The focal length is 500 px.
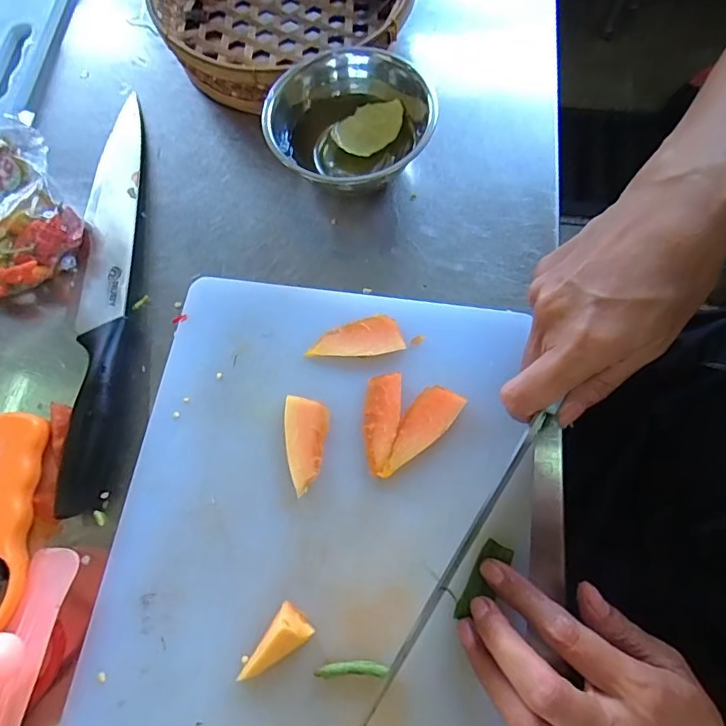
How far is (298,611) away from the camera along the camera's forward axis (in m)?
0.26

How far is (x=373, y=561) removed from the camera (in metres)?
0.27

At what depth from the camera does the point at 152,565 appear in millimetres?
277

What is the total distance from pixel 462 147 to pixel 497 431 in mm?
210

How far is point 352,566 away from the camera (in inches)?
10.60

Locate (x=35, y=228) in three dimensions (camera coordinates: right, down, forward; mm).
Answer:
(-218, -89, 332)

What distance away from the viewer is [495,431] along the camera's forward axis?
286 millimetres

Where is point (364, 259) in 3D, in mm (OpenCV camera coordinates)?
(1, -71, 343)

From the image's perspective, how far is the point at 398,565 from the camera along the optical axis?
268 millimetres

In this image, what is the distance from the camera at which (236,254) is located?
350 millimetres

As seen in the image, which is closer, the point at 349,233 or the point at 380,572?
the point at 380,572

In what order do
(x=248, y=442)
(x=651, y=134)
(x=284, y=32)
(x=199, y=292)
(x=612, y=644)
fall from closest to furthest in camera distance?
(x=612, y=644), (x=248, y=442), (x=199, y=292), (x=284, y=32), (x=651, y=134)

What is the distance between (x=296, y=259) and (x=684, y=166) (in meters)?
0.23

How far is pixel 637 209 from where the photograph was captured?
24.0 cm

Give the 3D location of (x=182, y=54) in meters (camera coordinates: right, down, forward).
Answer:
(-0.148, -0.253, 0.409)

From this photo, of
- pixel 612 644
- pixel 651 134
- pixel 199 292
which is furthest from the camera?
pixel 651 134

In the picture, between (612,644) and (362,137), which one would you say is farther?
(362,137)

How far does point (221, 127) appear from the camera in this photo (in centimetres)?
38.8

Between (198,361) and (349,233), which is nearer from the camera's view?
(198,361)

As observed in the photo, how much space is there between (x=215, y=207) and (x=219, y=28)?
17.1 centimetres

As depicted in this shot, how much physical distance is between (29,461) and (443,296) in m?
0.27

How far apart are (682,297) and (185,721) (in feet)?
1.05

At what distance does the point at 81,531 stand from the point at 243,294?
0.17 m
